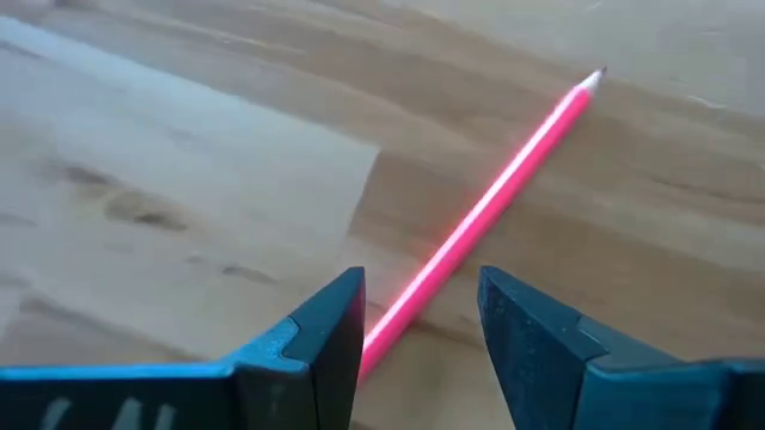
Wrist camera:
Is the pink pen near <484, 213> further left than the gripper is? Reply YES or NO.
NO.
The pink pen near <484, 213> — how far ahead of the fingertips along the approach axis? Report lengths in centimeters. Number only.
3.0
